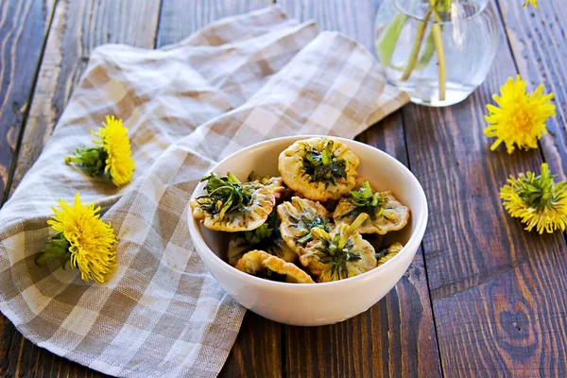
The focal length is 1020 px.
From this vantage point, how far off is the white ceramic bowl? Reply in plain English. The depth at the white ceramic bowl is 52.6 centimetres.
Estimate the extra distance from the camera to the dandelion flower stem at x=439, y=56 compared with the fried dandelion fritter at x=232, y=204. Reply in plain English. Taking the fried dandelion fritter at x=232, y=204 as the reference, the dandelion flower stem at x=439, y=56 is farther away by 15.1 centimetres.
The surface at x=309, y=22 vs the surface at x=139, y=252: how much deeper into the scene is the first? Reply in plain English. Compared with the surface at x=139, y=252, the surface at x=309, y=22 is farther from the lens by 21.8 centimetres.
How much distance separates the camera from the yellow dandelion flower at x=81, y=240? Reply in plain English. The camera sees the yellow dandelion flower at x=81, y=240 at a depth of 60.2 centimetres.
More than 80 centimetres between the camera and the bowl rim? No
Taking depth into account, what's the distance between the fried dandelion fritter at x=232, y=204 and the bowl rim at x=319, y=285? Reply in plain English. A straight line from the fried dandelion fritter at x=232, y=204 to the bowl rim at x=319, y=285 would be 7.4 centimetres long.
